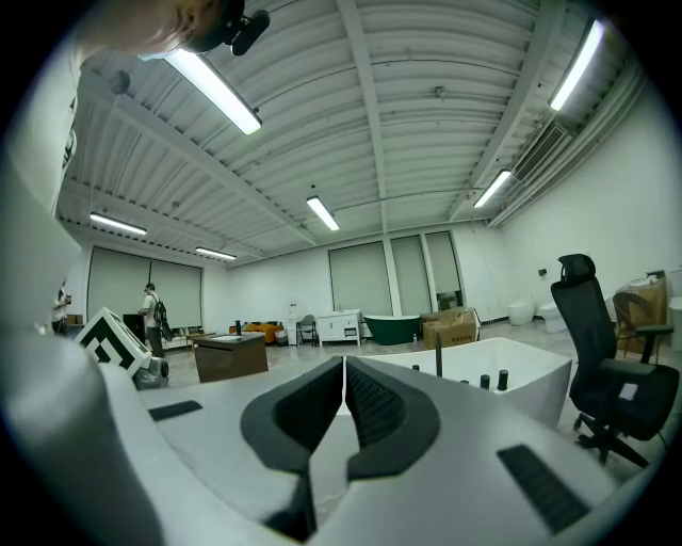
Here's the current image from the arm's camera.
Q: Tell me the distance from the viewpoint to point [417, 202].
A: 321.2 cm
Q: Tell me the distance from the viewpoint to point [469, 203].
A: 307.9 cm
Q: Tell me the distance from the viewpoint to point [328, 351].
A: 338.9 cm
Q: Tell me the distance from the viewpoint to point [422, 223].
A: 389.8 cm
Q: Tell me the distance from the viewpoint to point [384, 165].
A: 217.8 cm
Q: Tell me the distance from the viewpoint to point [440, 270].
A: 392.4 cm
